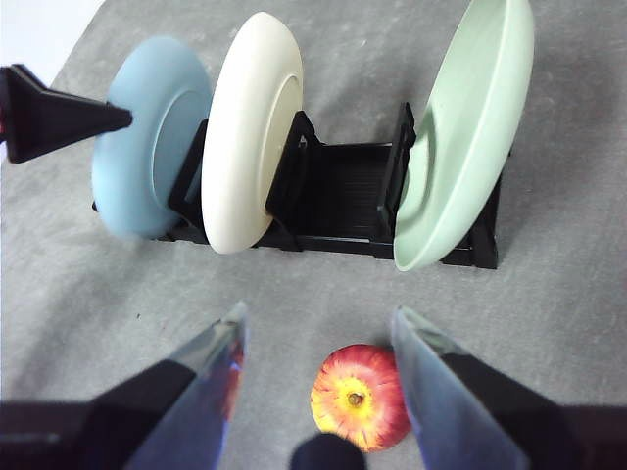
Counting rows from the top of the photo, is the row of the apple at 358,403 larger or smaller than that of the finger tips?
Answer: larger
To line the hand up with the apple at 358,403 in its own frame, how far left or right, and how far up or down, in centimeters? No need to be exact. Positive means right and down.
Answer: 2, 13
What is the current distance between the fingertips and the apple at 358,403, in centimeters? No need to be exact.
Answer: 18
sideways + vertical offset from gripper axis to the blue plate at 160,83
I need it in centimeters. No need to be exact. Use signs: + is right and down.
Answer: -13, -6
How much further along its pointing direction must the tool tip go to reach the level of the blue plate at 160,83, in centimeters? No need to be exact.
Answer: 28
